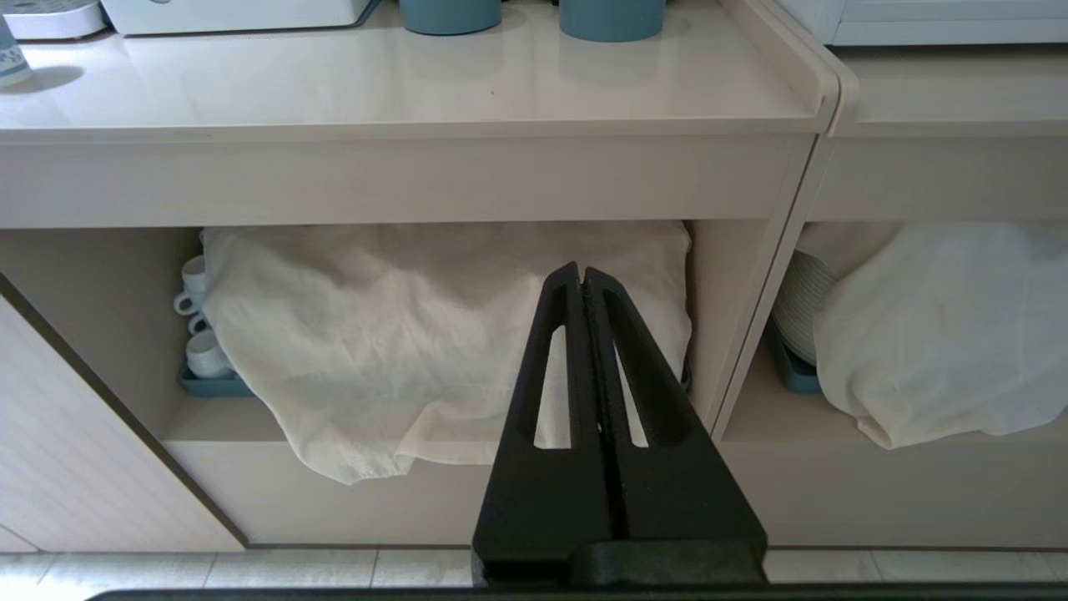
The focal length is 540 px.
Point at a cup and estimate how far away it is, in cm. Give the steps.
Location: (205, 357)
Endpoints: (194, 336), (216, 377)
Apparent size = sqrt((216 - 194)**2 + (377 - 336)**2) = 47 px
Real size ~ 7.4 cm
Depth = focal length * real size / apparent size = 540 * 7.4 / 47 = 85.0 cm
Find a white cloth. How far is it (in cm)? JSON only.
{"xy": [372, 315], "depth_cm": 76.6}
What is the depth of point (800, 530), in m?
0.99
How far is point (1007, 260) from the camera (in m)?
0.68
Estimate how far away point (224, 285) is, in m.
0.79
